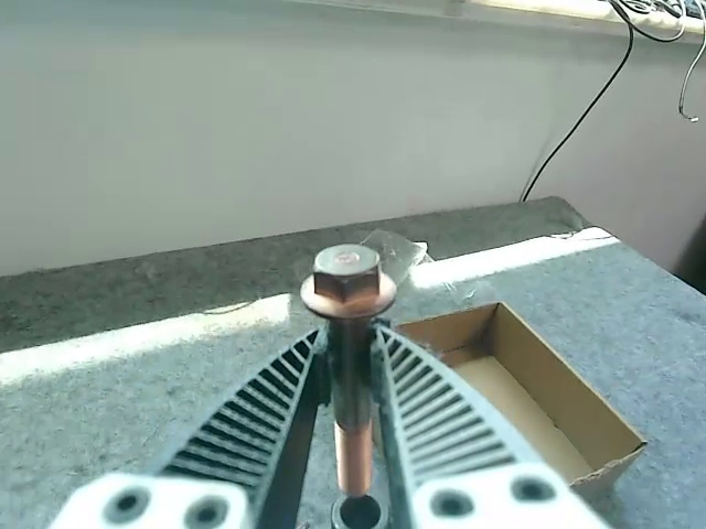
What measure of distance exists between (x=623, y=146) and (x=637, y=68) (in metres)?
0.129

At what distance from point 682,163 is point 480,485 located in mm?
1059

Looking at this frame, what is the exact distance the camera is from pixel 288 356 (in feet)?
0.397

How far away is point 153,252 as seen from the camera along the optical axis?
1.618 feet

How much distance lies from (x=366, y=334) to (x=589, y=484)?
0.272 meters

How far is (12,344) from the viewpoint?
0.378 m

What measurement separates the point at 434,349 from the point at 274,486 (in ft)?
1.158

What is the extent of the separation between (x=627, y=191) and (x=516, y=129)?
34.7cm

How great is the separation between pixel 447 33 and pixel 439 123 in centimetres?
10.0

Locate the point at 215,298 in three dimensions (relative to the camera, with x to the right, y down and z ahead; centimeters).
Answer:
(-12.8, 3.3, 46.3)

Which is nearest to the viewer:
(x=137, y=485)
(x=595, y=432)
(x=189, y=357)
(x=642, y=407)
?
(x=137, y=485)

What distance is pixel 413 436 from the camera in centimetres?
9.1

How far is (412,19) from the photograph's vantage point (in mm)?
495

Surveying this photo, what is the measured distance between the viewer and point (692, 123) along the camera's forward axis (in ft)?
2.850

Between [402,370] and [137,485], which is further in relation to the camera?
[402,370]

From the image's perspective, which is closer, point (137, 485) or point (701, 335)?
point (137, 485)

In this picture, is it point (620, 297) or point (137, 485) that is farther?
point (620, 297)

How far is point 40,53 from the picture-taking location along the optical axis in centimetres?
36.1

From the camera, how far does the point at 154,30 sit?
0.390 metres

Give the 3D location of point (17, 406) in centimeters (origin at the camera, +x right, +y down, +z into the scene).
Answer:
(-22.6, 9.6, 33.4)

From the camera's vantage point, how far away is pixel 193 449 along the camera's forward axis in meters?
0.091

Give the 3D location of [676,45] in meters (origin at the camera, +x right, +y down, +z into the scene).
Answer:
(0.477, -0.320, 0.729)

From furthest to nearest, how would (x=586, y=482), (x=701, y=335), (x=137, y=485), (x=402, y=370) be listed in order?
(x=701, y=335), (x=586, y=482), (x=402, y=370), (x=137, y=485)
